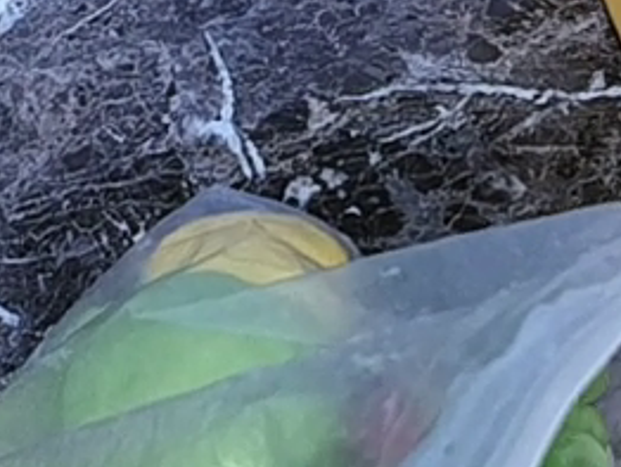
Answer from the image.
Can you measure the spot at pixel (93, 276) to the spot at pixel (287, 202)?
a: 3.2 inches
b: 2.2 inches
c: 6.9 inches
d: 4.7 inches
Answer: a
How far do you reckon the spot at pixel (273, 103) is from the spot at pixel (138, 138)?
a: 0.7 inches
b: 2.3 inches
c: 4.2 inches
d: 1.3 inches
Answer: b
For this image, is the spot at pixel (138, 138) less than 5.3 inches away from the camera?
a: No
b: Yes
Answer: a
